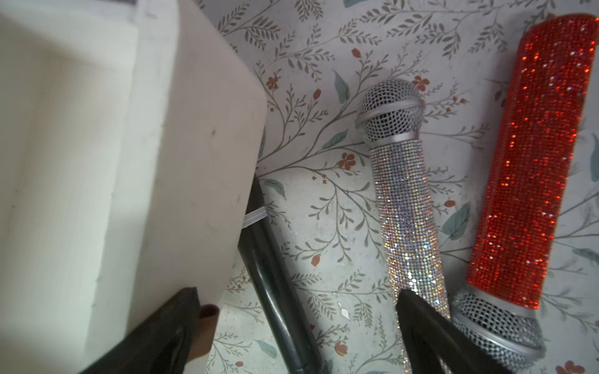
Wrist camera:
sideways offset of the red microphone at pixel (531, 162) from fingertips	Right by 16.6 cm.
gripper advance to level with the silver microphone at pixel (401, 194)	7.6 cm.
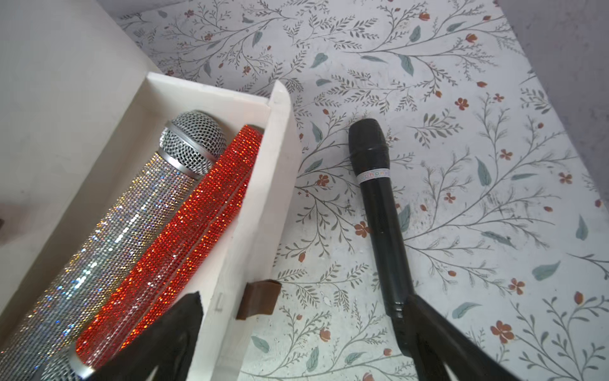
sideways offset of the black microphone at pixel (379, 203) from fingertips	Right by 8.4 cm.
gripper advance to level with the red glitter microphone at pixel (197, 230)	6.8 cm.
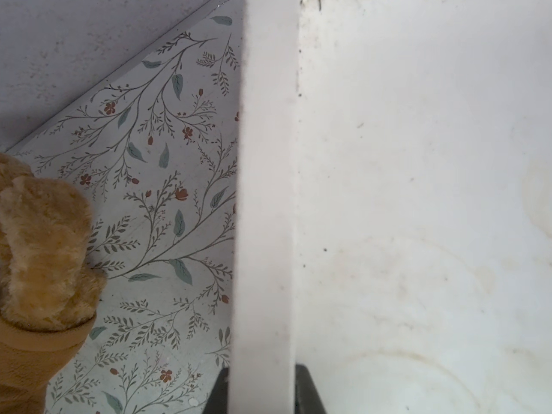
sideways offset of the brown teddy at pixel (10, 276) from fingertips	Left by 23.1 cm.
gripper advance to level with the brown teddy at pixel (10, 276)	14.5 cm.
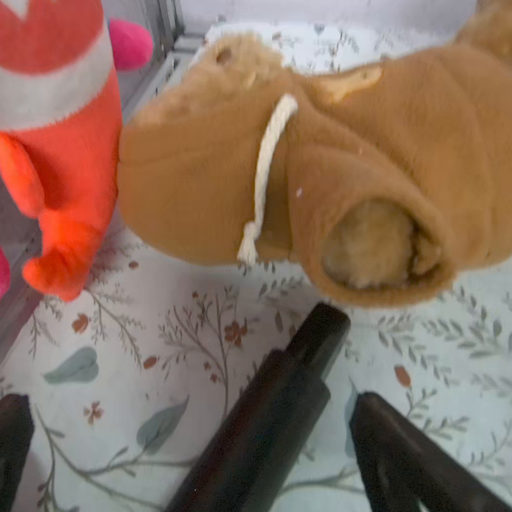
sideways offset of the dark rod at pixel (262, 416) from fingertips	Right by 2.2 cm.
gripper advance to level with the brown plush at pixel (343, 167)	3.9 cm.
